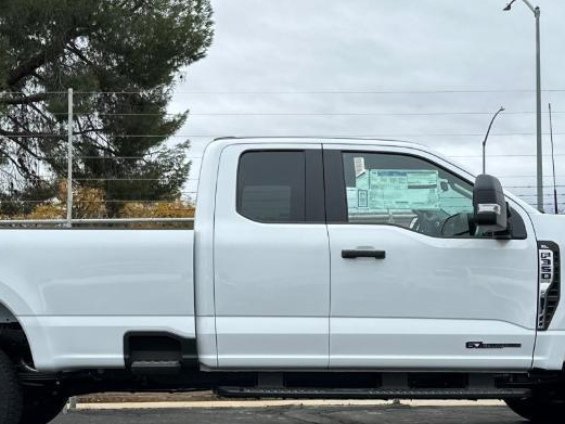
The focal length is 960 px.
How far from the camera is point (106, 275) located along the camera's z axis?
613 centimetres

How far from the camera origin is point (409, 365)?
20.4 feet

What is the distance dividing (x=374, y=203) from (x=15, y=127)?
53.9 feet

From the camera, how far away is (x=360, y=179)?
21.2 feet

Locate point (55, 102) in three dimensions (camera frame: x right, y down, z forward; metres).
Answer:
(-4.91, -2.37, 20.86)

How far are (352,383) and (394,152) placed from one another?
156cm

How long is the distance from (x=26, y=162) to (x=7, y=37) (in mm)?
2702

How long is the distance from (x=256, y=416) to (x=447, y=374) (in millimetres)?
2641

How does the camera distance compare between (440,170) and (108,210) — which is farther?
(108,210)

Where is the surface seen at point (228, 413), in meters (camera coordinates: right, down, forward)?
(-0.50, 1.86, 8.78)

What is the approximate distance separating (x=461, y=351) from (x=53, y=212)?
1579cm

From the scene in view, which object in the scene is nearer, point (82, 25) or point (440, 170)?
point (440, 170)

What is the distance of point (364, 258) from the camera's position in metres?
6.19

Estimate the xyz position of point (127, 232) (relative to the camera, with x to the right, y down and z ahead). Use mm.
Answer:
(-1005, 134, 6213)

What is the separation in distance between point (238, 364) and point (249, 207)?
3.39 feet

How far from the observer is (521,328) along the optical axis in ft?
20.6

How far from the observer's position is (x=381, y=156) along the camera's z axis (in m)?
6.49

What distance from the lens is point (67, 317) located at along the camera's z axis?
6.14 metres

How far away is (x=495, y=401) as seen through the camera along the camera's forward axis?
9.61m

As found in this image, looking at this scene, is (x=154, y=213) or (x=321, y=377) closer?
(x=321, y=377)

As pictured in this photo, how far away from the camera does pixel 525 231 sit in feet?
20.8
